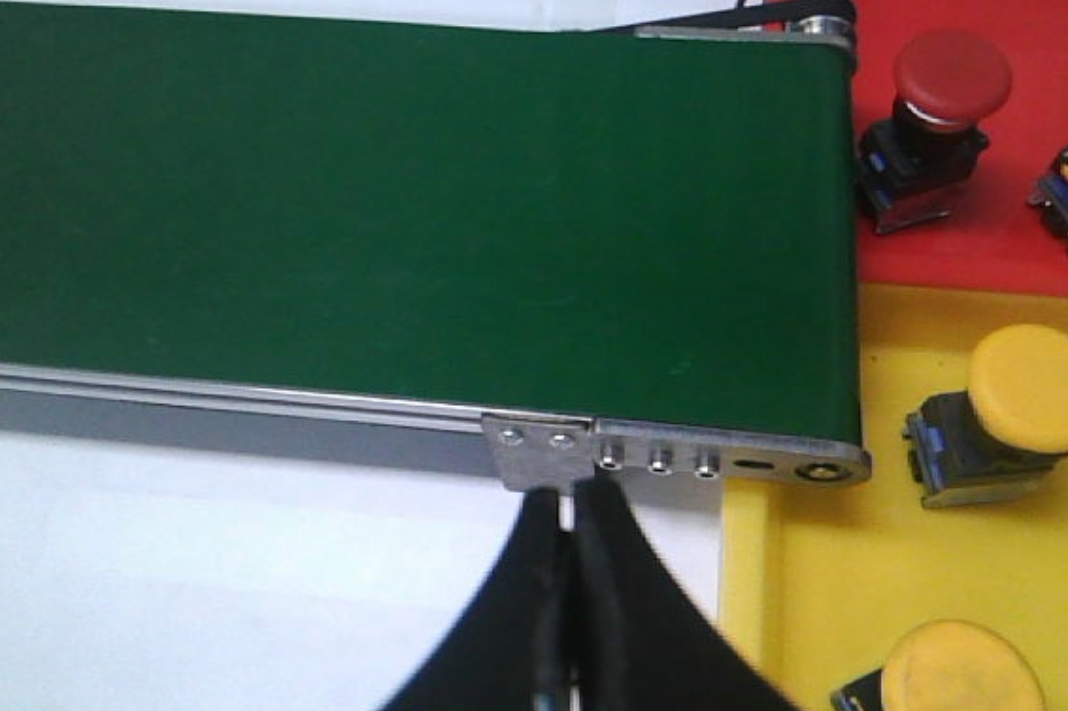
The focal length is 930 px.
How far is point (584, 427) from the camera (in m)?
0.273
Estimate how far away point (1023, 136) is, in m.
0.394
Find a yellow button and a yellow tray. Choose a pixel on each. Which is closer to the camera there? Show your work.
Yellow button: at (961, 698), depth ≈ 22.5 cm
Yellow tray: at (831, 572), depth ≈ 31.5 cm
Comparison: 22.5 < 31.5
Closer to the camera: yellow button
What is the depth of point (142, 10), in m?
0.359
